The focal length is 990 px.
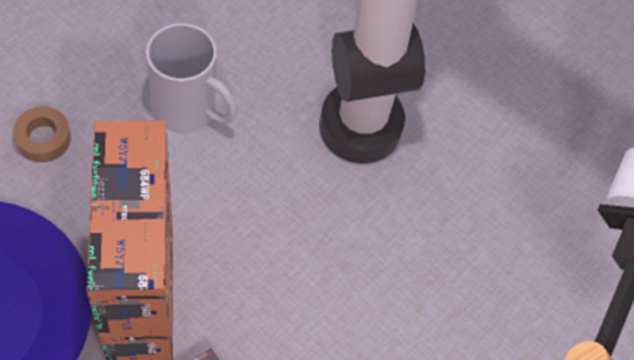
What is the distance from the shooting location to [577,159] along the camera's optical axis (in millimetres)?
1117

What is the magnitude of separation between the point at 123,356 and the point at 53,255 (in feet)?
0.498

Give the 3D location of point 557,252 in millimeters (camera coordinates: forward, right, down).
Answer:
(1059, 250, 76)

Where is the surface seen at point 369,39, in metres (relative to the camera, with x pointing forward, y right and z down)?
(0.938, 0.049, -0.131)

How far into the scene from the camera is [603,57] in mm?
1188

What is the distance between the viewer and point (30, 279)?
979 millimetres

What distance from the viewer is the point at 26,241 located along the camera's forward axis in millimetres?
991

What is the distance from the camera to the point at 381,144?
106.1 cm

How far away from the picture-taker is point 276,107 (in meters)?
1.111

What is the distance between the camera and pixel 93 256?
30.25 inches

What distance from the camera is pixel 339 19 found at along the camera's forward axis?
1.178m
